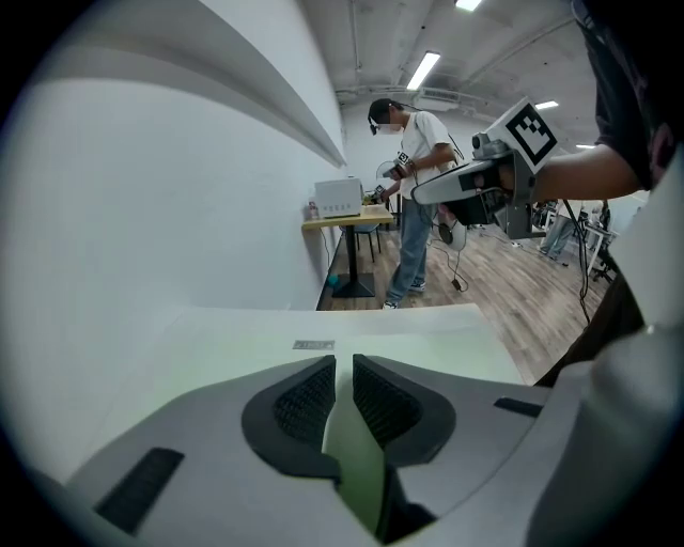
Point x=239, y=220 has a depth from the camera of 0.5 m.
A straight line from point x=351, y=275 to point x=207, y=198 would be 1.4 m long.
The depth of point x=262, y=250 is 0.6 m.
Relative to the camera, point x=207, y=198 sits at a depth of 0.4 m.
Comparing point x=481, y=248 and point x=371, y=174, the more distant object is point x=371, y=174.
